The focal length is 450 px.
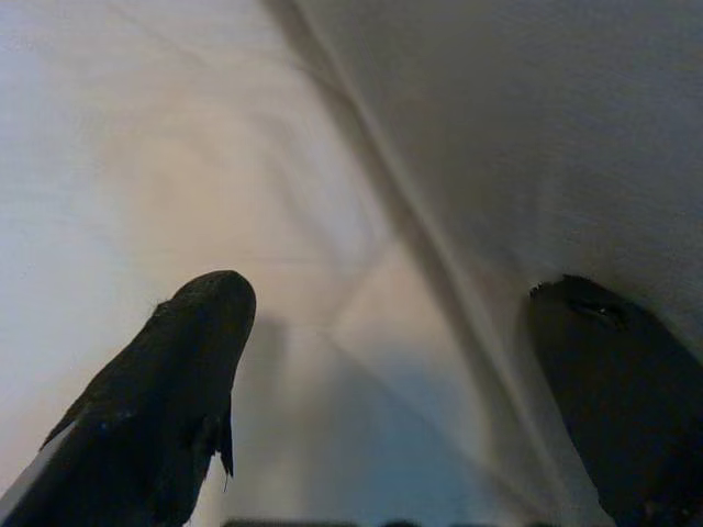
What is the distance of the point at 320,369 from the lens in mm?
152

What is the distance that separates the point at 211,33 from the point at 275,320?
151 millimetres

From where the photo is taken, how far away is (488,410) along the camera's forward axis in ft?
0.45

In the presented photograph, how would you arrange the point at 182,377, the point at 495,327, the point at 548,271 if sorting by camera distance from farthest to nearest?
1. the point at 495,327
2. the point at 548,271
3. the point at 182,377

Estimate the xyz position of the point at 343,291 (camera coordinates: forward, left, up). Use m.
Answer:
(0.165, 0.004, -0.009)

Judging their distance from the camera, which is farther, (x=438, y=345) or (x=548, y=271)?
(x=438, y=345)

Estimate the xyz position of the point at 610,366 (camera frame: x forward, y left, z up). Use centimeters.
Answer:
(7.5, -4.3, -1.7)

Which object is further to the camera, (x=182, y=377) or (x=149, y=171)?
(x=149, y=171)

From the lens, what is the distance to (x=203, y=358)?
0.07 m

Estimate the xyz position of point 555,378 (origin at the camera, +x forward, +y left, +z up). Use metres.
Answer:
(0.089, -0.040, -0.022)

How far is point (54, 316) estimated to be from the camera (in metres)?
0.15

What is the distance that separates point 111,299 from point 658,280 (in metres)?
0.16

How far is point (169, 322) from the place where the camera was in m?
0.07

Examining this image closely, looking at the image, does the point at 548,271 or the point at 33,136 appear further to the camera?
the point at 33,136

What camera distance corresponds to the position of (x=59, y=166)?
17.8 cm

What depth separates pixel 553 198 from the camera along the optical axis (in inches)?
3.55

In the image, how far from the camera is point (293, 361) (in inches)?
6.02

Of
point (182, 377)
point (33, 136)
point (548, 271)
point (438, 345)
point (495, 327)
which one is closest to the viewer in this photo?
point (182, 377)

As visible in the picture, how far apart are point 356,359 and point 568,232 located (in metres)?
0.09

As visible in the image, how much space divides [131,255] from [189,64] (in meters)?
0.10

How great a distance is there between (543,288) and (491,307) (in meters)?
0.04

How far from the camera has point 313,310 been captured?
16.2 centimetres

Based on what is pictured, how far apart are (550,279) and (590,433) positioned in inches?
1.25
